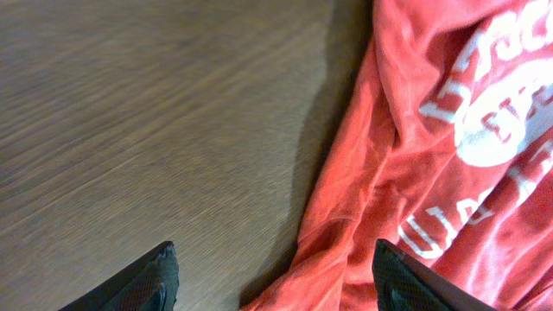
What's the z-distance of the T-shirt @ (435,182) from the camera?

Its depth is about 21.7 centimeters.

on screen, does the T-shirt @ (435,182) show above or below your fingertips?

In the photo, the T-shirt @ (435,182) is above the fingertips.

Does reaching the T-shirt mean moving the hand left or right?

Right, as far as I can tell.

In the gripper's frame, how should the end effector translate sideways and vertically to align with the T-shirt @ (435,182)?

You'd move 12.3 centimeters to the right and 4.2 centimeters down.

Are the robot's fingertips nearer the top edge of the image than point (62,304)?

Yes.

